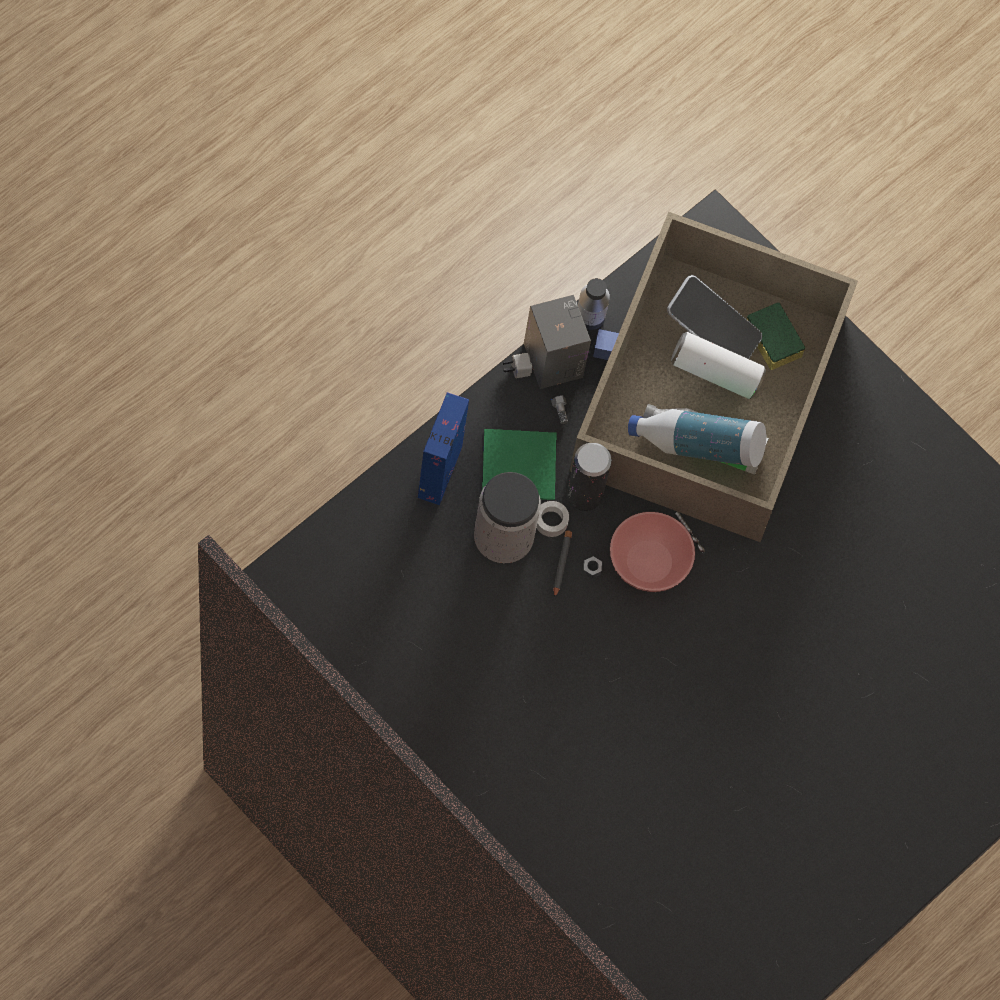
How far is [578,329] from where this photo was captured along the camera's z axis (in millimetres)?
5016

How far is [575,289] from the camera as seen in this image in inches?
238.35

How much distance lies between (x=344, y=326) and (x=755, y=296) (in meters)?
1.03

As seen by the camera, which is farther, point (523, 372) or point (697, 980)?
point (523, 372)

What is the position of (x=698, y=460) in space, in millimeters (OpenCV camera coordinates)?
(294, -58, 5083)

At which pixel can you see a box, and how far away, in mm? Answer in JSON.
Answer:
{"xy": [443, 448], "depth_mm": 4881}

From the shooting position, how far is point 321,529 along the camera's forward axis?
5000 millimetres

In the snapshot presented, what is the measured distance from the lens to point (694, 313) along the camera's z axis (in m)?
5.08

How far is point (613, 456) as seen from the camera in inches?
195.48

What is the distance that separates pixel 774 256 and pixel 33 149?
1.60 metres

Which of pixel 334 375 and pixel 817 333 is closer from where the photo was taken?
pixel 817 333

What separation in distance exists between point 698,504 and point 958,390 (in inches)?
45.87

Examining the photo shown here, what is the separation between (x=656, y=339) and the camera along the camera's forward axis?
16.919 ft

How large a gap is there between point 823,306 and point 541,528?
22.33 inches

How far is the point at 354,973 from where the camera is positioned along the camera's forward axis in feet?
18.16

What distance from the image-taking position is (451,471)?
5.03 m

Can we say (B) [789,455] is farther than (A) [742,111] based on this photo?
No

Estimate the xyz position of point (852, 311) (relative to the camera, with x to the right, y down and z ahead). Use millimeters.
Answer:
(624, -334, 6076)
